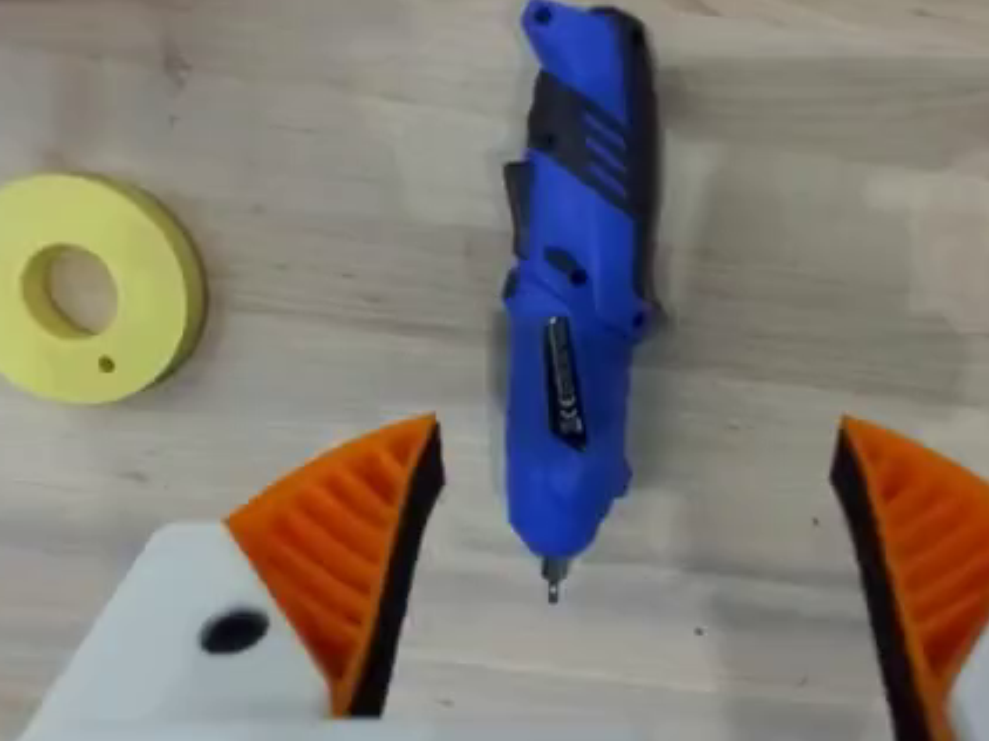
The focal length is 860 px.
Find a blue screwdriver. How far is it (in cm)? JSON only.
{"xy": [587, 177], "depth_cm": 30.2}
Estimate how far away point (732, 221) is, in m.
0.342
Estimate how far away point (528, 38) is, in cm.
29.9
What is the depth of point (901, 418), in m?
0.362
